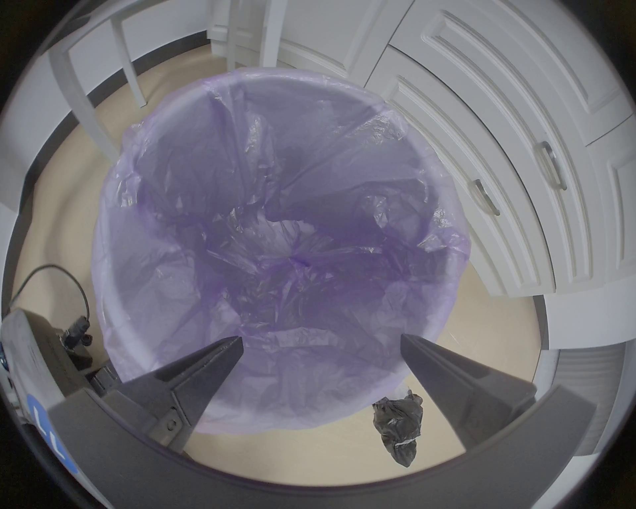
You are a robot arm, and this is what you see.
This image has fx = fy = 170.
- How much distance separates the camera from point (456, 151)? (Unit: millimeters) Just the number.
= 286
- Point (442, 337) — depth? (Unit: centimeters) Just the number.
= 38
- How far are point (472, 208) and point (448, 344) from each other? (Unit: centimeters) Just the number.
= 38
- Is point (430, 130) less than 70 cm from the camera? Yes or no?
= Yes.
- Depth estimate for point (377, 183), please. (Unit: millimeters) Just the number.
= 133
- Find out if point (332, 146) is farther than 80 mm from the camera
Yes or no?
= Yes.
